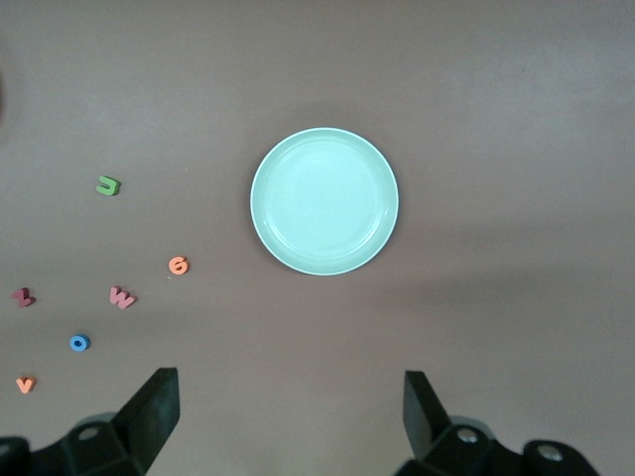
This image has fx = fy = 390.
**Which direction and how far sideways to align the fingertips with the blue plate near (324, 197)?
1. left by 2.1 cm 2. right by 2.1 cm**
2

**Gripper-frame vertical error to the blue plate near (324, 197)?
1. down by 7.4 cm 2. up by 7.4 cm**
2

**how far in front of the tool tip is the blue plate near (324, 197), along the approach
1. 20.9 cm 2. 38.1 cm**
2

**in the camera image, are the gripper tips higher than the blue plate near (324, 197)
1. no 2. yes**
1

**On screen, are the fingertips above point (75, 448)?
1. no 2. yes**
2

